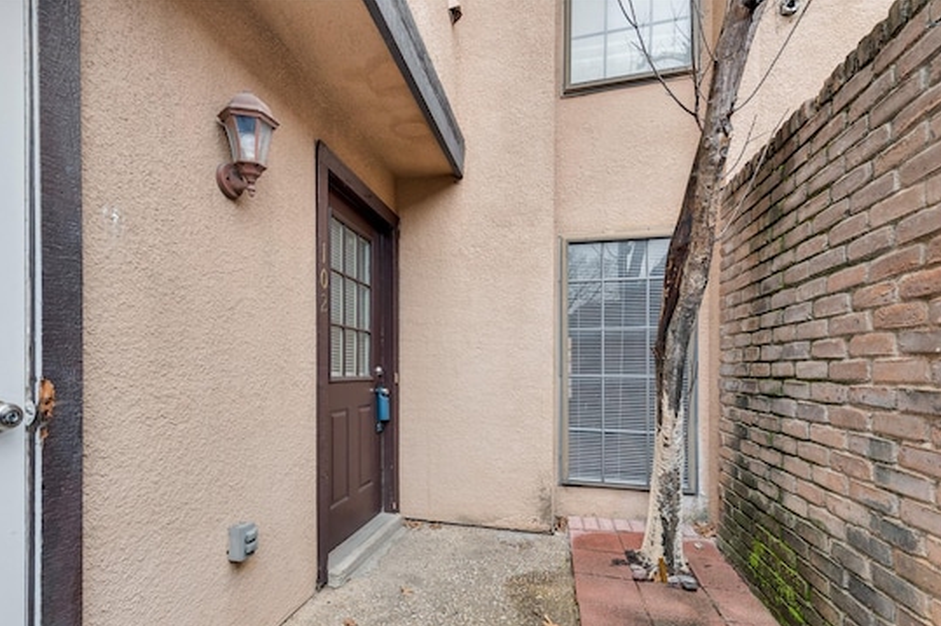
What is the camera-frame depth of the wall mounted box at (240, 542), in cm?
184.3
